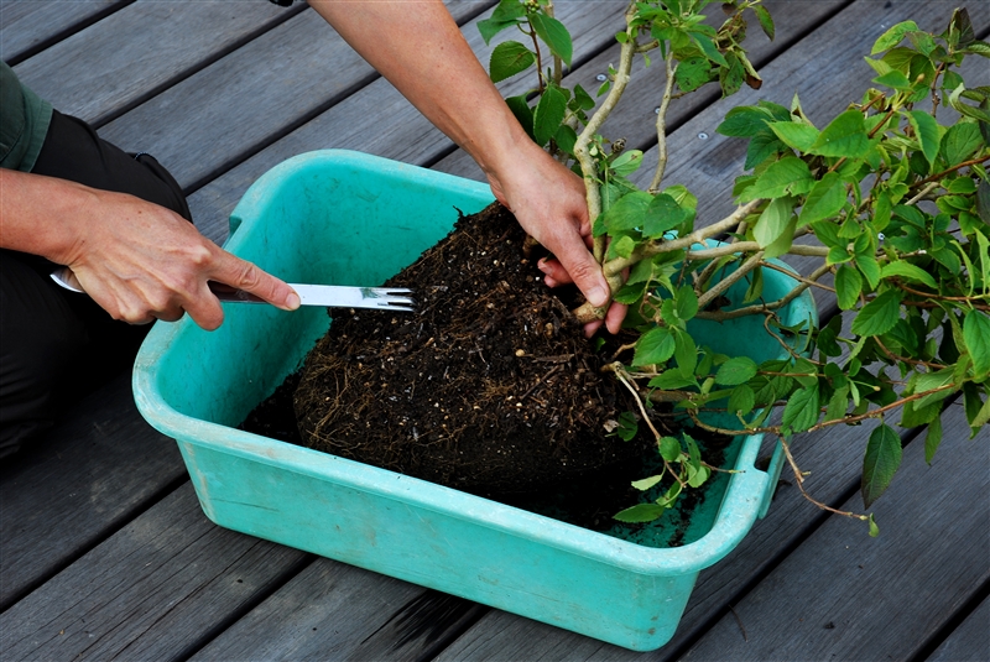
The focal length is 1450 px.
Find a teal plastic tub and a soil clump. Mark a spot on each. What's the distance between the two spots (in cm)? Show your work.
Teal plastic tub: at (381, 502), depth ≈ 102.3 cm
Soil clump: at (468, 375), depth ≈ 105.1 cm
Difference in the image plane ≈ 10.8 cm
Depth difference = 105.1 - 102.3 = 2.8 cm
Straight-line distance = sqrt(difference in the image plane^2 + depth difference^2) = sqrt(10.8^2 + 2.8^2) = 11.2 cm
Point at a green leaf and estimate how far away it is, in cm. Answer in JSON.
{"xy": [880, 463], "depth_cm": 94.9}
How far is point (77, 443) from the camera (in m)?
1.211
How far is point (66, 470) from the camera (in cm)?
119.6
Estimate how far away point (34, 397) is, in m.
1.167
